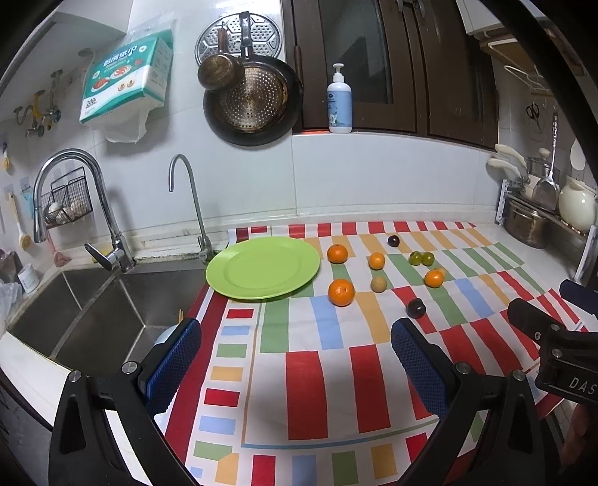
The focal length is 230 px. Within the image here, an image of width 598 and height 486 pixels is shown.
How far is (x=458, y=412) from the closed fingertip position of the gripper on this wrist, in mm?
101

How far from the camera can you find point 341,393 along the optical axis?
21.5cm

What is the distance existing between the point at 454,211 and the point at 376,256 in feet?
1.31

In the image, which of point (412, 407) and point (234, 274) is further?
point (234, 274)

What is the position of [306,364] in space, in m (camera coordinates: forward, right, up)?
(0.254, 0.013, -0.133)

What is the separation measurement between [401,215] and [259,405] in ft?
1.85

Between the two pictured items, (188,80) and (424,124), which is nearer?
(188,80)

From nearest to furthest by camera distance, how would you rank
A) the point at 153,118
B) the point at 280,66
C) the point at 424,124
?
the point at 280,66
the point at 153,118
the point at 424,124

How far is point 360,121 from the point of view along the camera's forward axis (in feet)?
1.75

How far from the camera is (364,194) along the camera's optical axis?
0.57 metres

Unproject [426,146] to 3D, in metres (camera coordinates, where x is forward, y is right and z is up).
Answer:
(0.500, 0.353, 0.292)

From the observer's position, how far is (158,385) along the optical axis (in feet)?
0.20

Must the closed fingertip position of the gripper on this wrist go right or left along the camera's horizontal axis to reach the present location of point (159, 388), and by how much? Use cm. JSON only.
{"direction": "left", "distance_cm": 4.9}

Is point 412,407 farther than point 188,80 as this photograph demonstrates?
No

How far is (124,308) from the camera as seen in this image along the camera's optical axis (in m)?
0.51

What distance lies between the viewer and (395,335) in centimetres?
10.4

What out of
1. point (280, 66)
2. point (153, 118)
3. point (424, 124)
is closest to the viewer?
point (280, 66)

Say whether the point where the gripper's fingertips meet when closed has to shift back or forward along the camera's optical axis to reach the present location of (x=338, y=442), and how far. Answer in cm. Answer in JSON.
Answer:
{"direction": "forward", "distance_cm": 3.3}

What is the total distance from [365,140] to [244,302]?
1.507ft

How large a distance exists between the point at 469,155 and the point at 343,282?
1.962 ft

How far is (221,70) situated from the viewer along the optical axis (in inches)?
12.72

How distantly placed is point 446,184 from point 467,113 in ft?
0.96

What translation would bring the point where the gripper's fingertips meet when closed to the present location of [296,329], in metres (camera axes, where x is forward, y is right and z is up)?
(0.175, 0.000, -0.070)

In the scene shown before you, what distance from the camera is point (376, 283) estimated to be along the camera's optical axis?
357 millimetres

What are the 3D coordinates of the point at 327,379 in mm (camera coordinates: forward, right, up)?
(233, 36, -143)

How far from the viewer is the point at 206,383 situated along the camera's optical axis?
230 mm

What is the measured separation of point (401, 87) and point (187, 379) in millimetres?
805
